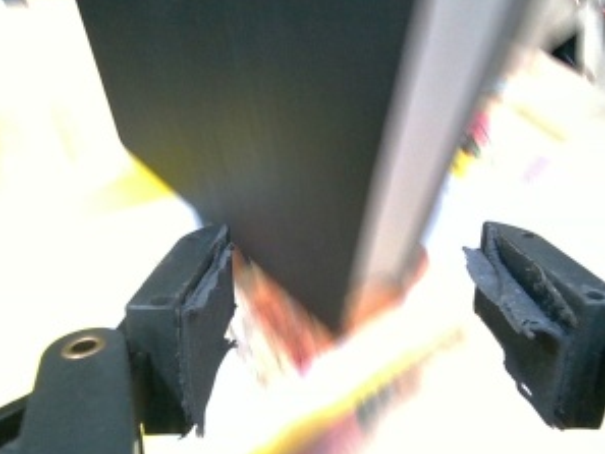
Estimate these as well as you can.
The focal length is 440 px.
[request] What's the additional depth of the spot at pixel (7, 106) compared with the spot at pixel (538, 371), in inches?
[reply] About 10.0 inches
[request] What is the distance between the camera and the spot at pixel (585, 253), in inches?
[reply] About 11.1 inches
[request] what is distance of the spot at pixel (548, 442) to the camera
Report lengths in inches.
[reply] About 7.8 inches
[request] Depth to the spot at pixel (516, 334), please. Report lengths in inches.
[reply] About 3.1 inches
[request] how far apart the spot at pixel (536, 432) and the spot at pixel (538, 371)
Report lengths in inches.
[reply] About 6.3 inches
